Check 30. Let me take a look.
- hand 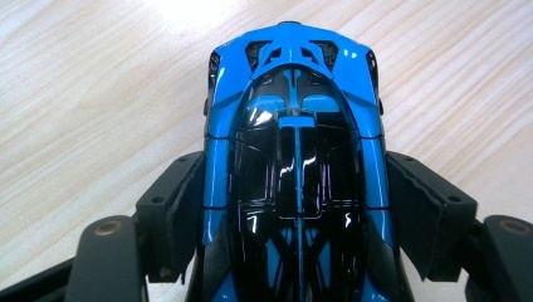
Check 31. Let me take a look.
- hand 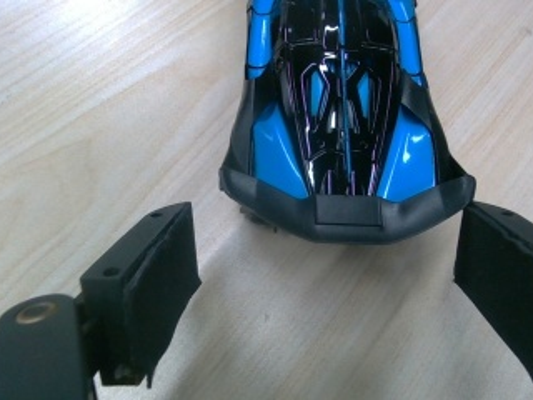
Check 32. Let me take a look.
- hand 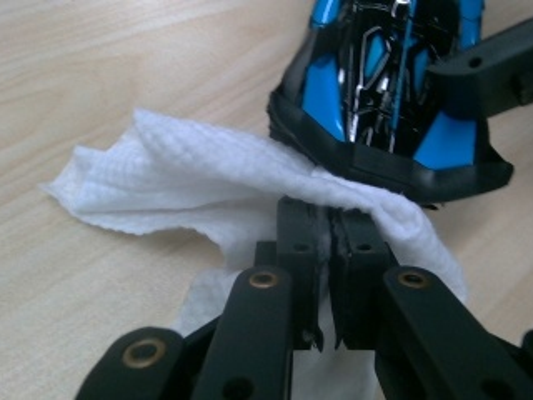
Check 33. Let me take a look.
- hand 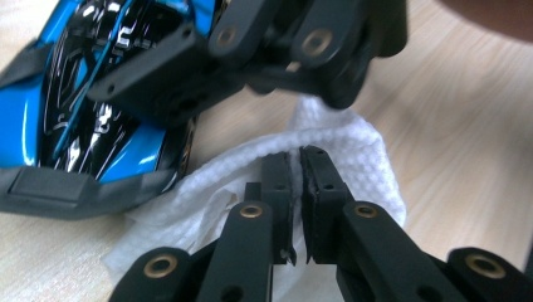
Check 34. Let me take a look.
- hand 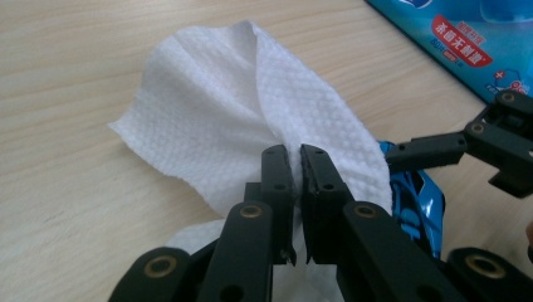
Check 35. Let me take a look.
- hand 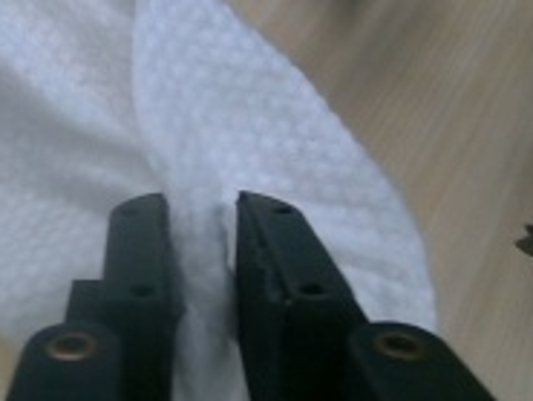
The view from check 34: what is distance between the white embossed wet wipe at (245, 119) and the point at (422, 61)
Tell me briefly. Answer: Estimated: 23.0 centimetres.
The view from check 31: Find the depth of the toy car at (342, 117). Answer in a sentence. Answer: It's 10.7 centimetres away.
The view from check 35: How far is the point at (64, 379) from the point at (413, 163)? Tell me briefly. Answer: ~15.7 centimetres
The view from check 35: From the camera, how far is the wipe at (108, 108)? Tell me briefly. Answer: About 9.6 centimetres from the camera.
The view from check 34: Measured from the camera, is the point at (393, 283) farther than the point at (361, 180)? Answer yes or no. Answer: No
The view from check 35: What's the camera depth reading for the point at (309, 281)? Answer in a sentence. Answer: It's roughly 7.4 centimetres from the lens.
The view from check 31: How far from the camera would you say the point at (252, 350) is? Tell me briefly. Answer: Somewhere near 11.0 centimetres.
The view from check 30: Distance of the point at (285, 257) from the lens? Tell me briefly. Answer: 7.7 centimetres, roughly.
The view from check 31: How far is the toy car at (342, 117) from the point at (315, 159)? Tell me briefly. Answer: Somewhere around 1.5 centimetres.
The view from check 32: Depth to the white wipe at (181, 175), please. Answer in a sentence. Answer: It's 9.0 centimetres away.
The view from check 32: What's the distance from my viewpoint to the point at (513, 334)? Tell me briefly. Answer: Close to 11.0 centimetres.
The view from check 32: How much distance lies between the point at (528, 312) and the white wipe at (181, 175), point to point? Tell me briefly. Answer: roughly 11.7 centimetres
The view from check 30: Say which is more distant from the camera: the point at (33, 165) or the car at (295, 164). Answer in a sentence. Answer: The farther one is the point at (33, 165).
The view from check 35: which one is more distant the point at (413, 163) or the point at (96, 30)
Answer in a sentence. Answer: The more distant is the point at (413, 163).
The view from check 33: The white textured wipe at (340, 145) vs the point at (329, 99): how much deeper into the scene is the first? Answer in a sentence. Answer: It's 3.0 centimetres deeper.
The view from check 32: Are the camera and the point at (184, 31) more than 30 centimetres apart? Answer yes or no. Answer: No
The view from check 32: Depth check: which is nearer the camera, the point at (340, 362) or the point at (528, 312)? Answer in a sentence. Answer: The point at (340, 362) is closer to the camera.
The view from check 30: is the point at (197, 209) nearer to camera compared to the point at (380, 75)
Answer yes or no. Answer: Yes
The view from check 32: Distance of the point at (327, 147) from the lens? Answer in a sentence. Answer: It's 8.8 centimetres away.
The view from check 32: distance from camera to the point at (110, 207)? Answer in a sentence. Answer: The camera is 10.3 centimetres from the point at (110, 207).
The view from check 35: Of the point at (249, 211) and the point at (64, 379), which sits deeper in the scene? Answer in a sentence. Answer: The point at (249, 211) is deeper.
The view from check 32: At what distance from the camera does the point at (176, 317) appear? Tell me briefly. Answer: About 9.7 centimetres.
